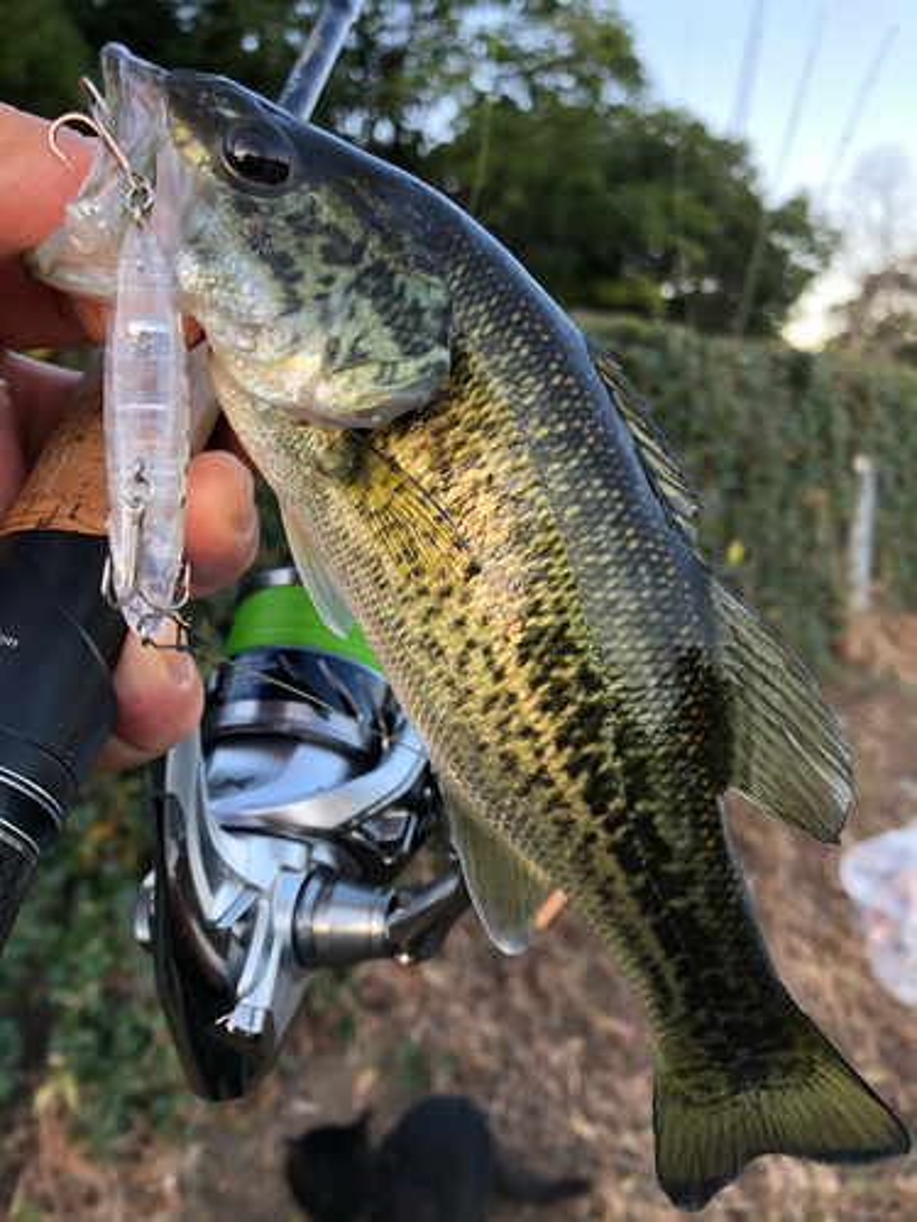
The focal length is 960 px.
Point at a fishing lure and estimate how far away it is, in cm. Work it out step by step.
Location: (145, 414)
Opposite edges: (86, 81), (155, 634)
Apparent size = √((155 − 86)² + (634 − 81)²) = 557 px
Physical size ≈ 9.0 cm
Depth = focal length × physical size ÷ apparent size = 960 × 9.0 ÷ 557 = 15.5 cm
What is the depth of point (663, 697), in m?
0.18
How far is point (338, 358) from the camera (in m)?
0.18
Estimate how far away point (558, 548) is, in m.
0.18
